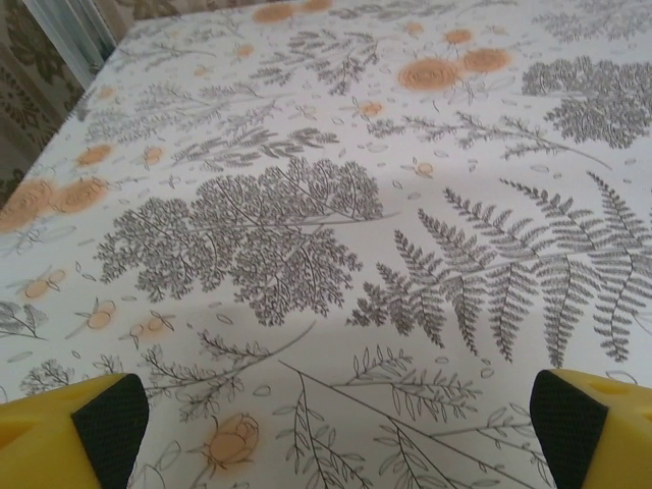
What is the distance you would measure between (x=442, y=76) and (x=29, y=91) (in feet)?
1.172

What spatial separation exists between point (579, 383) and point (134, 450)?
97mm

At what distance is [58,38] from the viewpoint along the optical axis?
39.1cm

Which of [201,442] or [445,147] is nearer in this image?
[201,442]

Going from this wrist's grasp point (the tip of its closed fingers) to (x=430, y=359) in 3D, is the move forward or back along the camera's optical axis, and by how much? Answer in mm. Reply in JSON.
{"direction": "forward", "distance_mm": 62}

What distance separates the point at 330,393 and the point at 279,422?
0.072 feet

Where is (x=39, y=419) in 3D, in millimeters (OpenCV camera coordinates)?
(-51, 31, 69)

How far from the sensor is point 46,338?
0.617 feet

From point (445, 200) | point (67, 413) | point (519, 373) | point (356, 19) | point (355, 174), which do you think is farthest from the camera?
point (356, 19)

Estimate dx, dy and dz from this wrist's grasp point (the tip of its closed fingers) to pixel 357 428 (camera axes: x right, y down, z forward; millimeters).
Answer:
(8, 33, 51)

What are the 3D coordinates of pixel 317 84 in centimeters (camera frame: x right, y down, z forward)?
(-0.9, -11.7, 28.6)

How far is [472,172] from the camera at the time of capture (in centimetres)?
21.3

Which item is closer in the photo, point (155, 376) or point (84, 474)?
point (84, 474)

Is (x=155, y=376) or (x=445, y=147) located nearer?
(x=155, y=376)

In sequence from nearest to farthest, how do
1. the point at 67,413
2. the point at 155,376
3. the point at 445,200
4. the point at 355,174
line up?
the point at 67,413, the point at 155,376, the point at 445,200, the point at 355,174

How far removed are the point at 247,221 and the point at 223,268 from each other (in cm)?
3.1

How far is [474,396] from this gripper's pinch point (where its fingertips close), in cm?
7.6

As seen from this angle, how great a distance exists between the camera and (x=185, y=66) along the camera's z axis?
1.090ft

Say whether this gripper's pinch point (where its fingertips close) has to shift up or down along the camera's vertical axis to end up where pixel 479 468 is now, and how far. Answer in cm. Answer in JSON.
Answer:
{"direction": "down", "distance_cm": 4.0}

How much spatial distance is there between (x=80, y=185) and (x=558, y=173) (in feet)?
0.935

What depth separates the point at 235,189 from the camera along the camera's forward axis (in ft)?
0.760

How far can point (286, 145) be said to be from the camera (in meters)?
0.250

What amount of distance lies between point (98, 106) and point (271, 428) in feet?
0.959

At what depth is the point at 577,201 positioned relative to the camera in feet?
0.629

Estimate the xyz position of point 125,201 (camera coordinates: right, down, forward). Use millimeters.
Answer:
(-124, -27, 240)

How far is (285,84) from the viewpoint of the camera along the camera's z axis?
0.963ft

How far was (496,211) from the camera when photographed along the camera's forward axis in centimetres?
19.5
